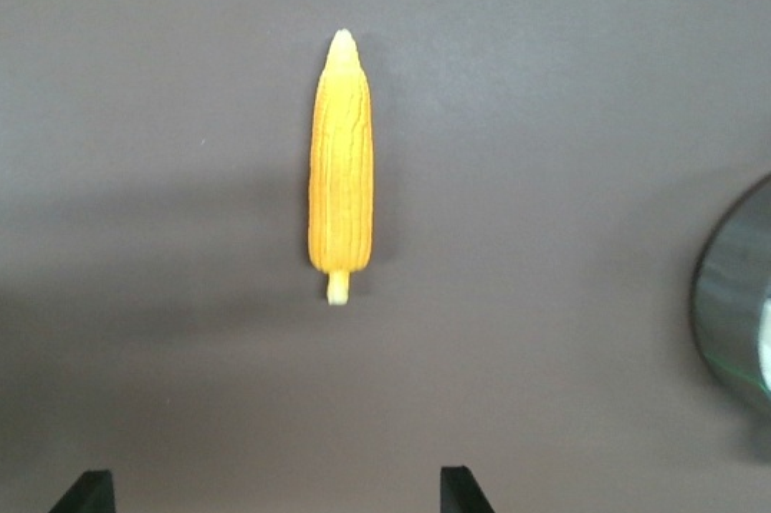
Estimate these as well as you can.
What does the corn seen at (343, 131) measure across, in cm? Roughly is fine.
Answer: About 5 centimetres.
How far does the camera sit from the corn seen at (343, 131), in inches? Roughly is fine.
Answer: About 16 inches.
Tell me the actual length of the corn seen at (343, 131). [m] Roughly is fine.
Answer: About 0.21 metres.
